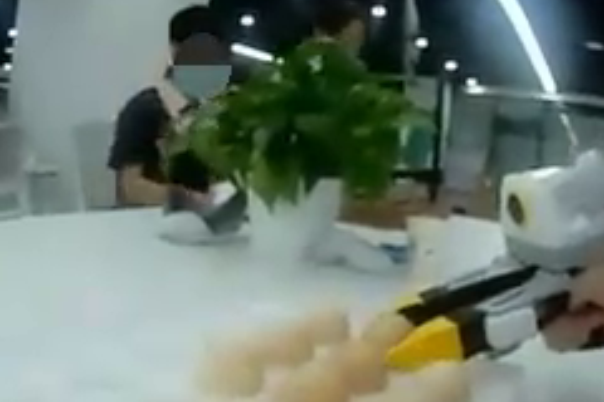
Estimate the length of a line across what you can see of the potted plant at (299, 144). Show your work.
Physical size ≈ 25.5 cm
Edges: (245, 189), (379, 79)
Size in pixels = √((379 - 245)² + (189 - 79)²) = 173 px
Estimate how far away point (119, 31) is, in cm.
314.2
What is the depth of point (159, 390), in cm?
27.7
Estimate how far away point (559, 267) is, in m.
0.318
